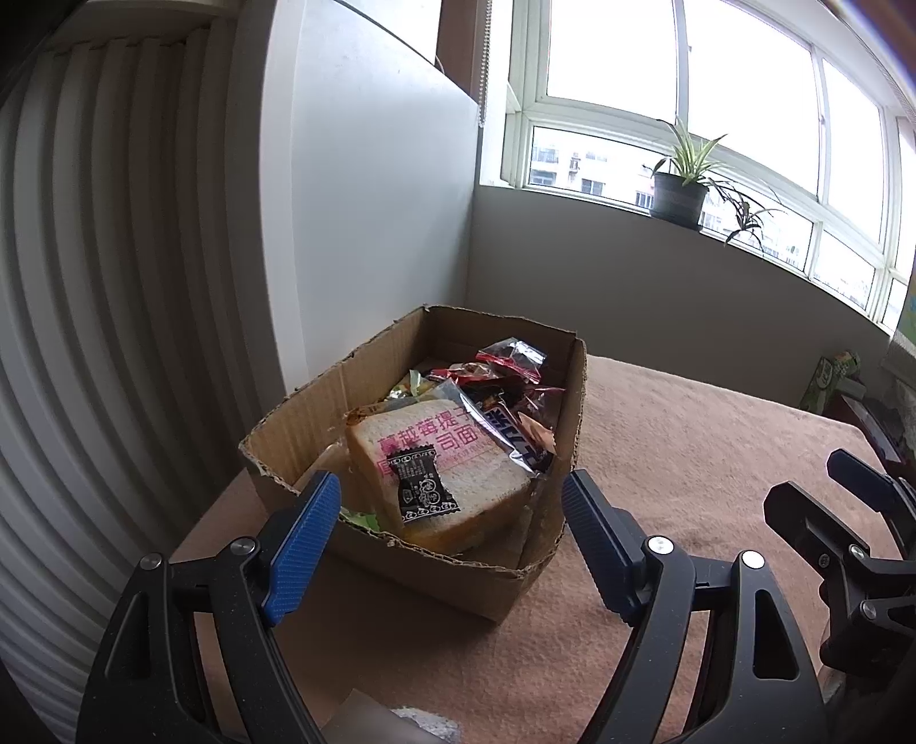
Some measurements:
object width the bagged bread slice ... 7.5 centimeters
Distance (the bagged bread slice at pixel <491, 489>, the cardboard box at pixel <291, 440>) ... 12.2 centimeters
